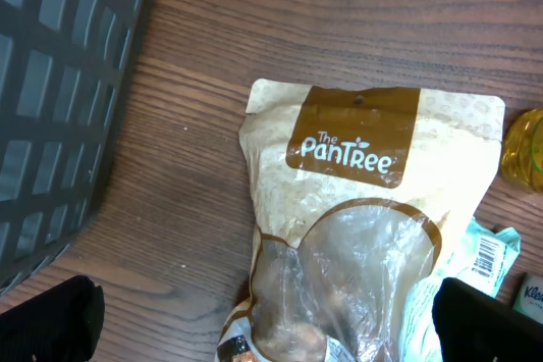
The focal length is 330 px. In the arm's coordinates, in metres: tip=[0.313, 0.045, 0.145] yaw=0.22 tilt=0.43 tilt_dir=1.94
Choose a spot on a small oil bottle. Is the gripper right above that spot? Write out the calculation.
Small oil bottle: pixel (542, 157)
Spot straight below the gripper: (267, 228)
Error right in the image ~ 0.166 m
Error up in the image ~ 0.047 m
Image right, in the arm's axes = (cos(yaw), sin(yaw)) = (cos(0.22), sin(0.22)) = (0.976, 0.218)
Image up, in the arm's axes = (-sin(yaw), cos(yaw)) = (-0.218, 0.976)
Move = error right * image right + error up * image up = 0.166 * (0.976, 0.218) + 0.047 * (-0.218, 0.976) = (0.152, 0.082) m
Target = tip + move = (0.313, 0.045) + (0.152, 0.082) = (0.465, 0.127) m
Length of the move = sqrt(0.152**2 + 0.082**2) = 0.173 m
Lined up (within 0.02 m)? 0.173 >= 0.02, so no
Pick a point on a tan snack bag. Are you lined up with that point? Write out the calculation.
Tan snack bag: pixel (372, 159)
Spot straight below the gripper: (267, 228)
Error right in the image ~ 0.061 m
Error up in the image ~ 0.044 m
Image right, in the arm's axes = (cos(yaw), sin(yaw)) = (cos(0.22), sin(0.22)) = (0.976, 0.218)
Image up, in the arm's axes = (-sin(yaw), cos(yaw)) = (-0.218, 0.976)
Move = error right * image right + error up * image up = 0.061 * (0.976, 0.218) + 0.044 * (-0.218, 0.976) = (0.050, 0.056) m
Target = tip + move = (0.313, 0.045) + (0.050, 0.056) = (0.363, 0.101) m
Length of the move = sqrt(0.050**2 + 0.056**2) = 0.075 m
Lined up (within 0.02 m)? 0.075 >= 0.02, so no
